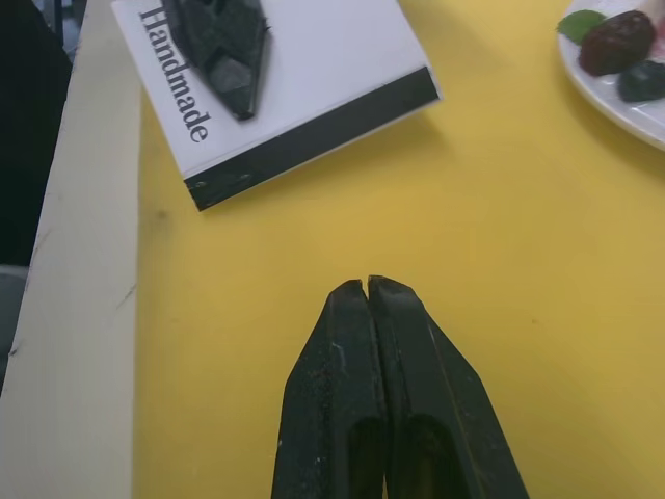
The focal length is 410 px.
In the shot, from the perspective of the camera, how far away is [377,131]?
14.4cm

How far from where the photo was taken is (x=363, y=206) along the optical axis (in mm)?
126

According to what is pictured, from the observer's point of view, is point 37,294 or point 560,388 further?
point 37,294

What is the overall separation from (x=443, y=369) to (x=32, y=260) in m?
0.155

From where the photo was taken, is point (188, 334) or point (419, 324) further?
point (188, 334)

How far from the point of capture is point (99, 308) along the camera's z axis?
0.432 feet

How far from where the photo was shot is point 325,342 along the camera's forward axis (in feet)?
0.232

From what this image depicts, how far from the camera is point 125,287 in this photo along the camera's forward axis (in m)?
0.135

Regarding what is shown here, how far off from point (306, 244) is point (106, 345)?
0.230 ft

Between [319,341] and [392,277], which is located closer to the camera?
[319,341]

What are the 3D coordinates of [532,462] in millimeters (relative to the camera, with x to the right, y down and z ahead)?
(41, 45, 83)

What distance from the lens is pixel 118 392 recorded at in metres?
0.115

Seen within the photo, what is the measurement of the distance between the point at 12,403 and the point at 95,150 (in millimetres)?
108

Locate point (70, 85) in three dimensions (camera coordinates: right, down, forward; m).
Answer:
(-0.140, -0.084, 0.212)

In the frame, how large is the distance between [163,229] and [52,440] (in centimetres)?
6.7

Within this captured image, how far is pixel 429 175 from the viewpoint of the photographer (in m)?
0.129

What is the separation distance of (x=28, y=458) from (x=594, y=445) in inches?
5.55

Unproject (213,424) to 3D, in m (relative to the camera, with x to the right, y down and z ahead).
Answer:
(-0.028, 0.043, 0.095)

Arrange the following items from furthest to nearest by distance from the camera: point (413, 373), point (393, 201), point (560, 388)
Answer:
point (393, 201)
point (560, 388)
point (413, 373)

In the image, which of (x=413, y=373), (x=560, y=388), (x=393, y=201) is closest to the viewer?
(x=413, y=373)

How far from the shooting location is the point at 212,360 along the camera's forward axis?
0.104 meters

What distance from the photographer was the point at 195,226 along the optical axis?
5.11 inches

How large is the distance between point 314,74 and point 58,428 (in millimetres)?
129
